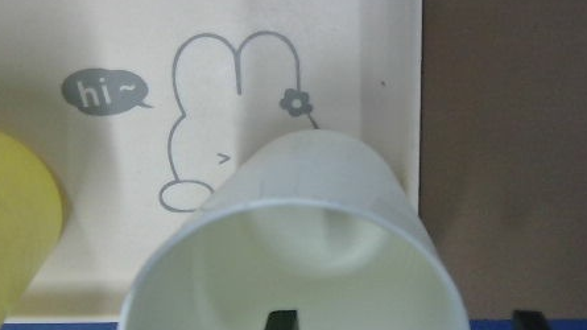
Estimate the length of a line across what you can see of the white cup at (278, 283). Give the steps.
True size ≈ 6.8 cm
Endpoints: (135, 283), (453, 283)
Size in the image = 453 - 135 = 318 px
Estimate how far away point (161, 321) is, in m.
0.149
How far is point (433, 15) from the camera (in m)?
0.197
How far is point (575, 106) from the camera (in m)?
0.207
